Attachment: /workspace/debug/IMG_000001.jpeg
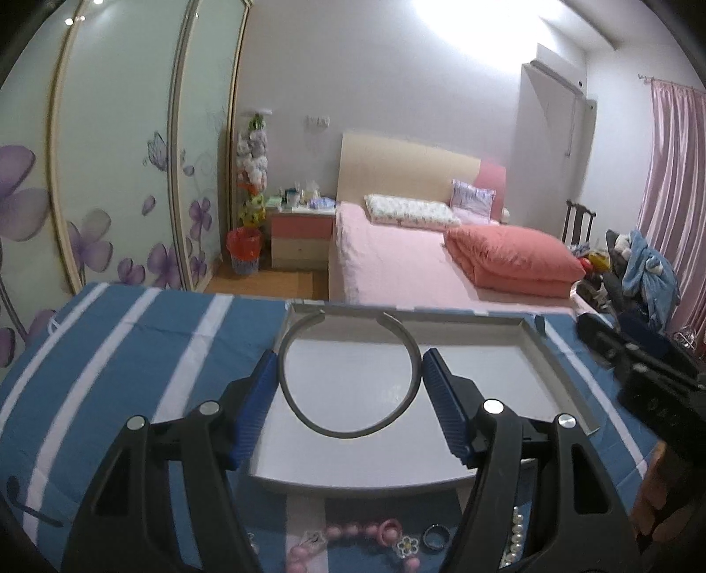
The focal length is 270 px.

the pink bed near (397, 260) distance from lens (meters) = 1.296
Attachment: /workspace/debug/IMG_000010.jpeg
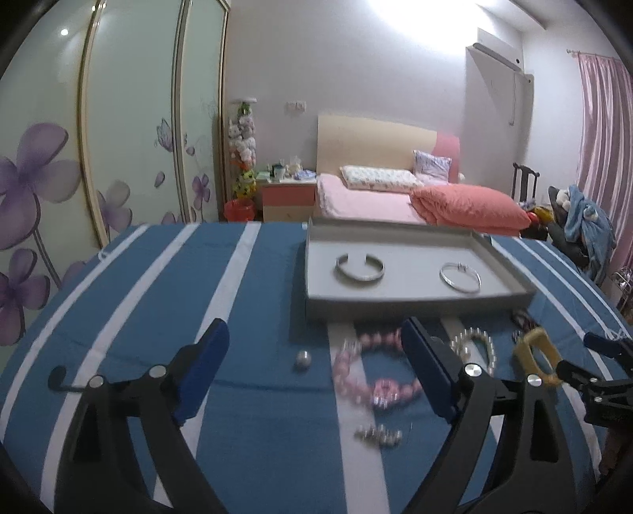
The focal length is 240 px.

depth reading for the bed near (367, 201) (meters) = 1.583
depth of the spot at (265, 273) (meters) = 0.317
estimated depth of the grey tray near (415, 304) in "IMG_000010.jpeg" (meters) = 0.230
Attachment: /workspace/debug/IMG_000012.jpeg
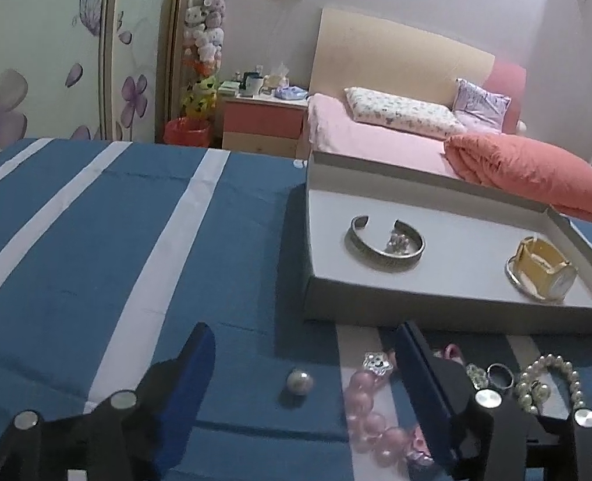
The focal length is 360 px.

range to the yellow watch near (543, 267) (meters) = 0.257
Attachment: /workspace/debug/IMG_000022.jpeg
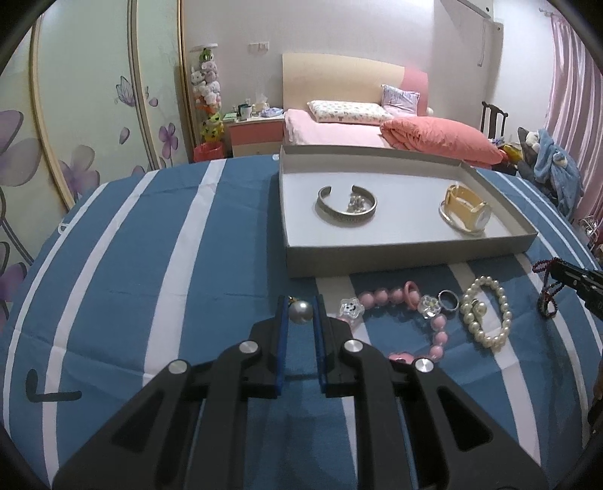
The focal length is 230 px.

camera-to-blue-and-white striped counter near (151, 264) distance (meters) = 0.189
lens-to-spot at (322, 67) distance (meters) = 1.593
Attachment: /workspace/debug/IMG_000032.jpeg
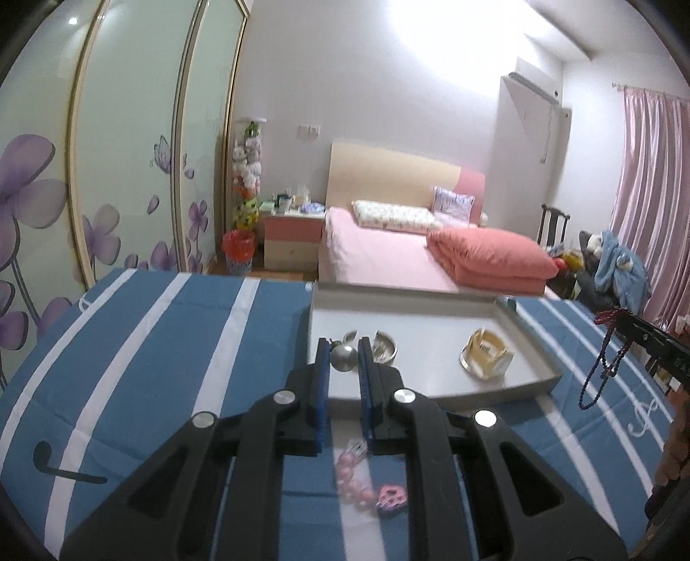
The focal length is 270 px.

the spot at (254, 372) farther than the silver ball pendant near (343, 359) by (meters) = 0.145
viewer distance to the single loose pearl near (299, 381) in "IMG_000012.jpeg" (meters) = 0.171
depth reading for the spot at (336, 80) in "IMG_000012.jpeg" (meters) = 2.011
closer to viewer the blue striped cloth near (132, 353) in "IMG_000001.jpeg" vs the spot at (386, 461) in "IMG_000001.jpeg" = spot at (386, 461) in "IMG_000001.jpeg"
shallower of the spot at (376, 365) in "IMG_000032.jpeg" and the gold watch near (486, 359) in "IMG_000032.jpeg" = spot at (376, 365) in "IMG_000032.jpeg"
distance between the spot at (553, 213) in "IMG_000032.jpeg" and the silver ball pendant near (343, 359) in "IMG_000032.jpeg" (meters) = 2.910
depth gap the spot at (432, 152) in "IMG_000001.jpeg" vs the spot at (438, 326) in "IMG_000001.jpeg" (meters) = 1.590
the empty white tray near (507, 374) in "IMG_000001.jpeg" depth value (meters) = 0.281
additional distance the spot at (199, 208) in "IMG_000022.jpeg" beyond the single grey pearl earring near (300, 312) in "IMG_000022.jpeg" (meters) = 0.138
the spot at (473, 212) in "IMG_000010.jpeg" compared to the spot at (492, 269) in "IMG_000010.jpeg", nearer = spot at (492, 269) in "IMG_000010.jpeg"
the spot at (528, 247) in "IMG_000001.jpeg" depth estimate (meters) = 1.096
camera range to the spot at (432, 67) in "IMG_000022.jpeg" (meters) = 1.603
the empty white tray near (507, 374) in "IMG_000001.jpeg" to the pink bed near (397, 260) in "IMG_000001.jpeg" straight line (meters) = 1.042
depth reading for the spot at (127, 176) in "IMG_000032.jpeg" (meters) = 0.755
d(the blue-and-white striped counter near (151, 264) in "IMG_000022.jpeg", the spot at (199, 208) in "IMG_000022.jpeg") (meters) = 0.094
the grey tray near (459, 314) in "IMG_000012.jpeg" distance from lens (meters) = 0.211
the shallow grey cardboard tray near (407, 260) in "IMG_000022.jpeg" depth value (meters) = 0.179
